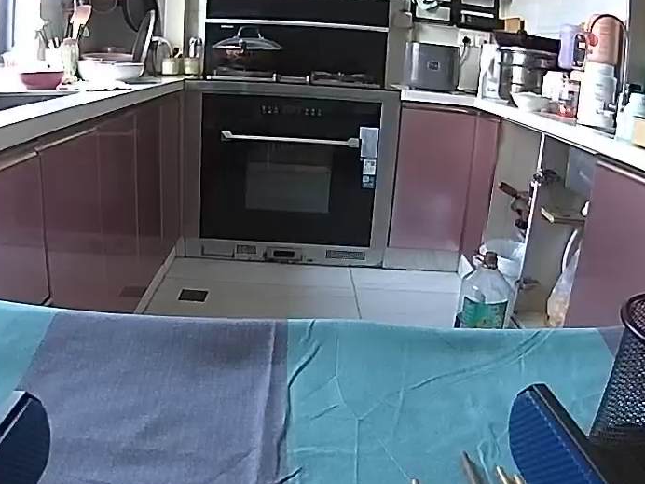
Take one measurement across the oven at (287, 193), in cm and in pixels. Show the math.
Real size ≈ 73.9 cm
Edges: (284, 260), (294, 85)
Size in pixels = √((294 - 284)² + (260 - 85)²) = 175 px
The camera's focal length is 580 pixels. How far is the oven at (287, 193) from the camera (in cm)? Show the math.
Depth = focal length · real size / size in pixels = 580 · 73.9 / 175 = 244.9 cm
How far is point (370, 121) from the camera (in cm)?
226.3
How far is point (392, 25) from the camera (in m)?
2.588
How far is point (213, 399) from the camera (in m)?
0.321
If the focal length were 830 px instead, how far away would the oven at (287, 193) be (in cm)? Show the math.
Depth = focal length · real size / size in pixels = 830 · 73.9 / 175 = 350.5 cm
